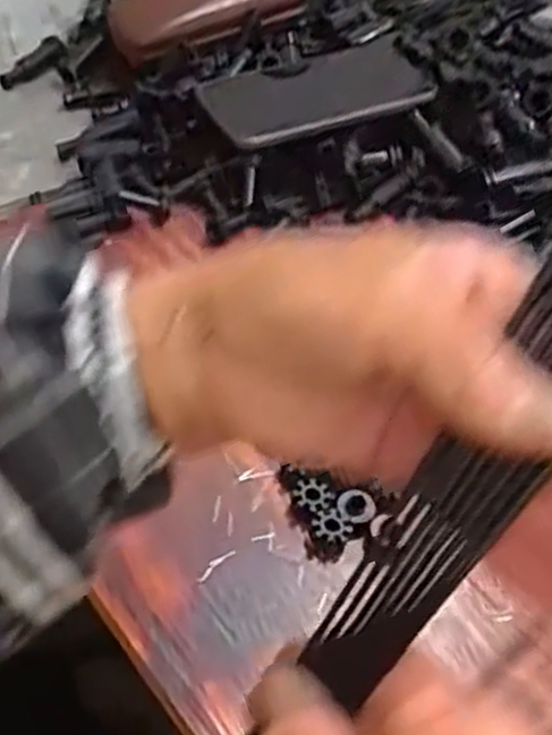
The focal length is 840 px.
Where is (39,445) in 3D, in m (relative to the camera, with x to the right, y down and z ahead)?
(-0.067, 0.022, 0.230)

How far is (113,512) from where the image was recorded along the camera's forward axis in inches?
12.17

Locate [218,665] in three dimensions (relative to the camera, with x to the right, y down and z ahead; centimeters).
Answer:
(-2.5, 12.9, 35.5)

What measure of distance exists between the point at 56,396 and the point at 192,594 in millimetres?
179

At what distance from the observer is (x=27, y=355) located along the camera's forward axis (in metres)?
0.229

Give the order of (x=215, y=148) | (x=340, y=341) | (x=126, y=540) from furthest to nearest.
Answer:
(x=215, y=148) > (x=126, y=540) > (x=340, y=341)

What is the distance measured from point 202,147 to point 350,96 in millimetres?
119

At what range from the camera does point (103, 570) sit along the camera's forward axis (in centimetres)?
37.4

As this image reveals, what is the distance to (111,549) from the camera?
38.6 centimetres

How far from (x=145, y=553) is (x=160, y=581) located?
0.017 meters

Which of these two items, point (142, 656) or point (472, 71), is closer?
point (142, 656)

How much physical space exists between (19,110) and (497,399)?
2.066 ft

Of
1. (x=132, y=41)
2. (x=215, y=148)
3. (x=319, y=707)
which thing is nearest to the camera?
(x=319, y=707)

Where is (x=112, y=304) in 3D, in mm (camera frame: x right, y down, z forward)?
(-49, -19, 249)

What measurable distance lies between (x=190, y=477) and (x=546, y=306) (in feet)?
0.761

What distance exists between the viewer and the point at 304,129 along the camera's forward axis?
61.0 centimetres

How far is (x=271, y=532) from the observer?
40.4 cm

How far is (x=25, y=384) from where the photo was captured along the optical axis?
0.230 meters

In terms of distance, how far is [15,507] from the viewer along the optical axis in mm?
236

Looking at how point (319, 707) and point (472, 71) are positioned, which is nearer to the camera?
point (319, 707)

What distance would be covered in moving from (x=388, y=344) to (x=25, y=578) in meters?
0.127

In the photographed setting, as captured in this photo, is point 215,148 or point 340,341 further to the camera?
point 215,148

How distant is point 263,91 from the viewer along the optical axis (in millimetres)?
647
